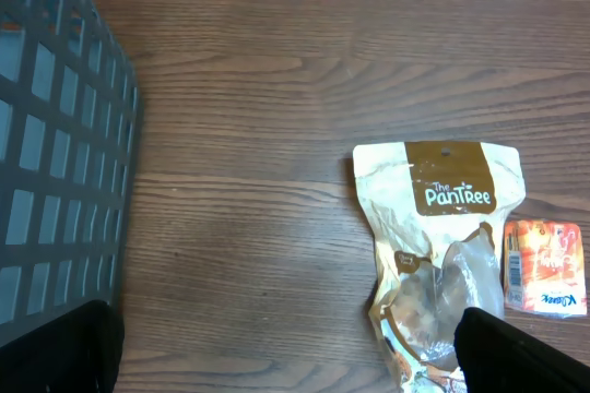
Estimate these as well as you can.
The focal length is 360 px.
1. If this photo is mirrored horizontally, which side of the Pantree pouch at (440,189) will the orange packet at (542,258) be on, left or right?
left
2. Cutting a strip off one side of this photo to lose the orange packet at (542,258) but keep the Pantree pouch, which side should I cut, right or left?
right
